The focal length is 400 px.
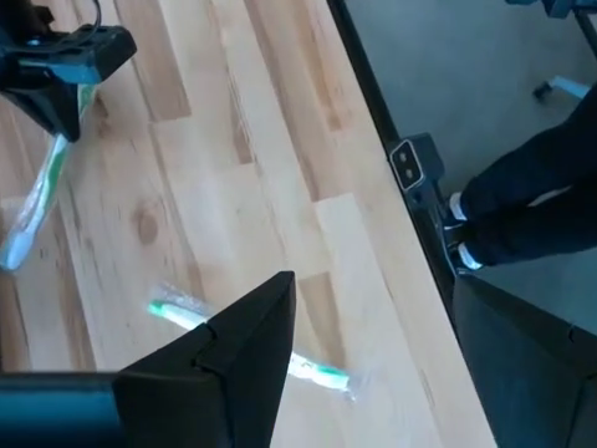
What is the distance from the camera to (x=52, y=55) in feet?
1.017

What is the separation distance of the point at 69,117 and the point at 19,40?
6.7 cm

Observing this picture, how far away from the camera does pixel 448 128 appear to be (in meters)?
1.462

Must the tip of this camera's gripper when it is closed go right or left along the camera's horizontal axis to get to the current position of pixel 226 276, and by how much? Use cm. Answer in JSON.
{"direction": "left", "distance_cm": 8.5}

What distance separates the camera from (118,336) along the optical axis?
35.5 cm

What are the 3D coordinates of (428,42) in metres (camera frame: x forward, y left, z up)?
(1.554, -0.516, 0.718)

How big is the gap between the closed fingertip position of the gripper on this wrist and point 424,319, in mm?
308

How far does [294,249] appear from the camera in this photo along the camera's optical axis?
0.391 meters

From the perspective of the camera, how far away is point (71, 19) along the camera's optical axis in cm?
42.5

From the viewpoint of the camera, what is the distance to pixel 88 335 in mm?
353

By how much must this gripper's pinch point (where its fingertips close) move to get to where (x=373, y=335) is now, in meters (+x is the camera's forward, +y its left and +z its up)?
(0.270, -0.051, -0.086)

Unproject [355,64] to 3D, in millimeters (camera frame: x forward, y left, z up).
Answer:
(454, -65, 181)

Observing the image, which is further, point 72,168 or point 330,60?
point 330,60

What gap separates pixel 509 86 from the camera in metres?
1.553

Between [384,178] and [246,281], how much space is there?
0.177 metres

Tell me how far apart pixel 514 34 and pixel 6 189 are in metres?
1.887

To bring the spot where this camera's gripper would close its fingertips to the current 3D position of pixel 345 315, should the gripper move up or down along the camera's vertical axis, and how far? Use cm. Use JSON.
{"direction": "down", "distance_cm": 6.7}

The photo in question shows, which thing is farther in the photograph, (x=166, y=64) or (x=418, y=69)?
(x=418, y=69)

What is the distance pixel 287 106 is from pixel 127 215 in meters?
0.191

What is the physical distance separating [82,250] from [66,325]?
0.208 ft

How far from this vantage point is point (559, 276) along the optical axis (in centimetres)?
131.3

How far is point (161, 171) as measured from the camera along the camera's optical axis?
39.6cm

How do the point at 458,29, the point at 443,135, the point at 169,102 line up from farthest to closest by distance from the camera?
the point at 458,29 > the point at 443,135 > the point at 169,102

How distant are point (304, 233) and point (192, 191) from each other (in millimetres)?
114

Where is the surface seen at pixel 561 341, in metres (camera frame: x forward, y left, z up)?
(0.064, -0.045, -0.020)

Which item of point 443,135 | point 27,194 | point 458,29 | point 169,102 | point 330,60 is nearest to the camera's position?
point 27,194

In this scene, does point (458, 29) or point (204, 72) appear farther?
point (458, 29)
